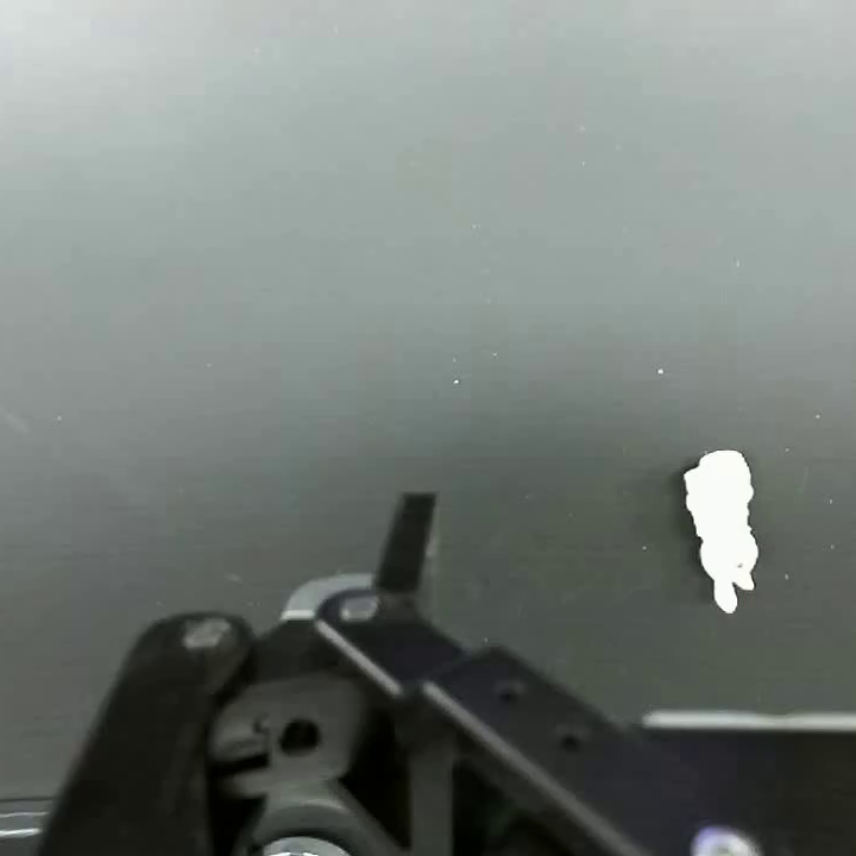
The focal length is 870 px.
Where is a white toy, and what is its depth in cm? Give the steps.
Position in the image: (723, 524)
Opposite edges: (715, 451), (729, 612)
Apparent span = √((729 - 715)² + (612 - 451)²) = 162 px
Actual span ≈ 10.2 cm
Depth = focal length · actual span / apparent span = 870 · 10.2 / 162 = 54.8 cm
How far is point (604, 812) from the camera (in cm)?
7.3
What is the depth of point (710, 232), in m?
0.491
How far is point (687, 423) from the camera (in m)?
0.527
